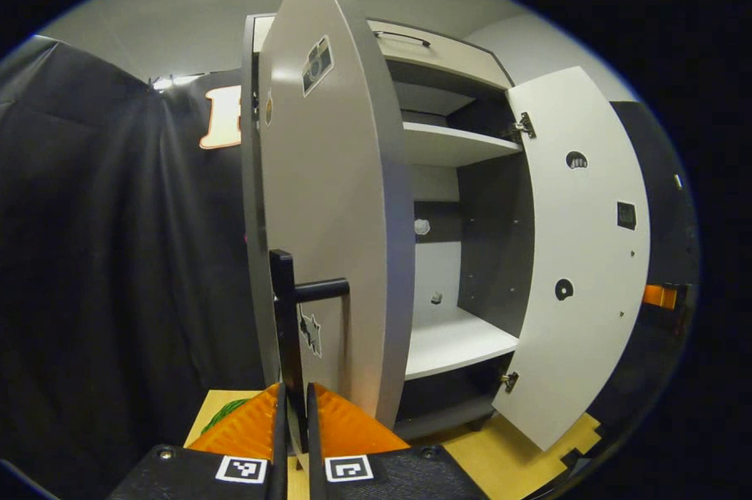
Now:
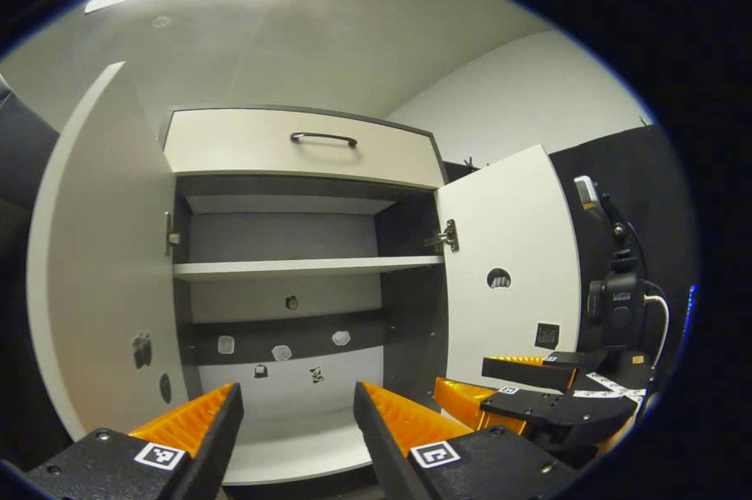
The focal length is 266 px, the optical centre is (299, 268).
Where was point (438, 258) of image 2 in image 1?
[518, 145]
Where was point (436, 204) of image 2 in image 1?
[509, 101]
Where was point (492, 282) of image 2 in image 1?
[571, 163]
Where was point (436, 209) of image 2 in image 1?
[509, 105]
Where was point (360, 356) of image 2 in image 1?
[440, 249]
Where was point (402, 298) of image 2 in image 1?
[478, 191]
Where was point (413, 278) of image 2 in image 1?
[489, 171]
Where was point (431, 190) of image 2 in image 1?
[502, 90]
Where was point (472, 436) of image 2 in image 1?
on the gripper
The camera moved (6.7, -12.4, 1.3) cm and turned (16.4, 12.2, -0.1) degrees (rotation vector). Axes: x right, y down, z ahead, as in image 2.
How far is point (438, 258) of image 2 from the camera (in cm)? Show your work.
Same point in image 1: (518, 145)
Lens distortion: too large to triangulate
Depth: about 45.6 cm
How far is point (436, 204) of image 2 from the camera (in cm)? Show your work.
Same point in image 1: (509, 101)
Lens distortion: too large to triangulate
Depth: about 46.2 cm
